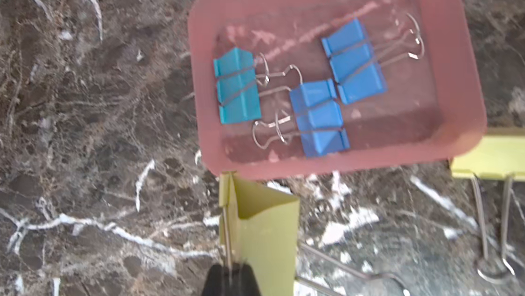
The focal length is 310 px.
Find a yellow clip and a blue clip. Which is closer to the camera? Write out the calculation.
Yellow clip: pixel (509, 151), depth ~ 20.4 cm
Blue clip: pixel (233, 67), depth ~ 24.4 cm
Depths: 20.4 < 24.4
Closer to the camera: yellow clip
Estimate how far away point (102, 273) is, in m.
0.27
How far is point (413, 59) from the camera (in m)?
0.24
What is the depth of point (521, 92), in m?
0.22
